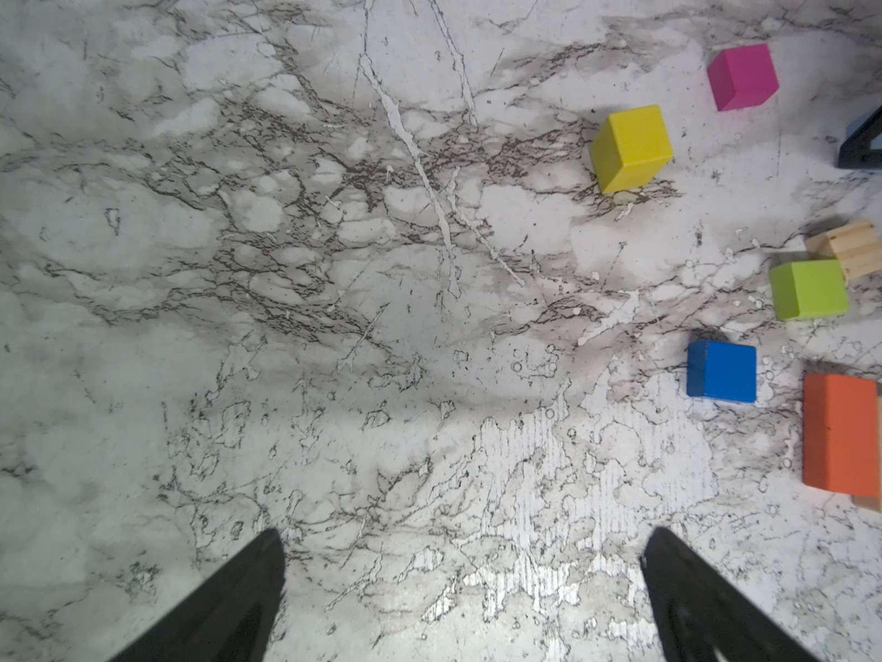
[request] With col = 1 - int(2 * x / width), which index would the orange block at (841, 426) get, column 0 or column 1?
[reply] Column 0
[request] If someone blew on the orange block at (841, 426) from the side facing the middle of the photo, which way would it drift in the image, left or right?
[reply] Right
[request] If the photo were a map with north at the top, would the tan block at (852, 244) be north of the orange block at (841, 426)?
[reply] Yes
